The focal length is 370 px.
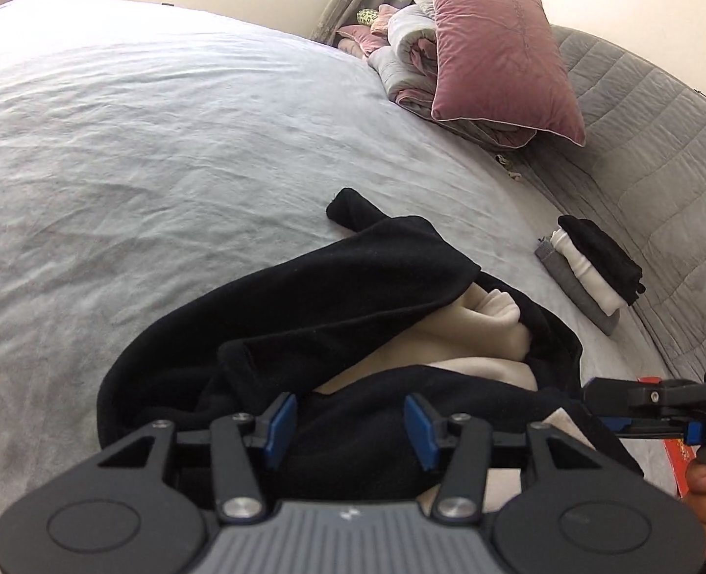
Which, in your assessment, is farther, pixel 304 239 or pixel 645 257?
pixel 645 257

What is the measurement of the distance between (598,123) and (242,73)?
39.03 inches

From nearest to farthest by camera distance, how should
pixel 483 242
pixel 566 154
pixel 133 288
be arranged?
1. pixel 133 288
2. pixel 483 242
3. pixel 566 154

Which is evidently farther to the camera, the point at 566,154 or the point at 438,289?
the point at 566,154

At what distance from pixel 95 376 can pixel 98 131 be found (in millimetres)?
269

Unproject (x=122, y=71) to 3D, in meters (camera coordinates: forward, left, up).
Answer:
(0.388, 0.331, 0.322)

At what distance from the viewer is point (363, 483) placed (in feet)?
0.530

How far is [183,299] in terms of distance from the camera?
0.669ft

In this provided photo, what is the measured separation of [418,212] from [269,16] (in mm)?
2173

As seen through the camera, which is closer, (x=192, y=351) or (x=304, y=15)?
(x=192, y=351)

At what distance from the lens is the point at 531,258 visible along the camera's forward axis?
0.552m

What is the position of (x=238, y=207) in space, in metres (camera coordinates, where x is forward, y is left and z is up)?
(0.288, 0.094, 0.066)

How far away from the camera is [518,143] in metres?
0.988

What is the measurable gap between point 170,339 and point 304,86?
0.651m

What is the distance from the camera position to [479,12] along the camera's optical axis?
710mm

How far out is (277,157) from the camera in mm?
386

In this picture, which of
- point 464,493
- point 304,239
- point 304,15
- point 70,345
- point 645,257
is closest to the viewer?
point 464,493

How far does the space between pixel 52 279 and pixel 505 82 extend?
2.971 feet

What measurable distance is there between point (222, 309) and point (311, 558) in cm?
16.4

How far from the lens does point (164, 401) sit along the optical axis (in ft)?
0.483

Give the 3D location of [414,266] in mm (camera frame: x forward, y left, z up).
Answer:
(260, -44, 15)

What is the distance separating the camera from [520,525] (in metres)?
0.050

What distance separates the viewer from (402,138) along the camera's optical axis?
0.651m
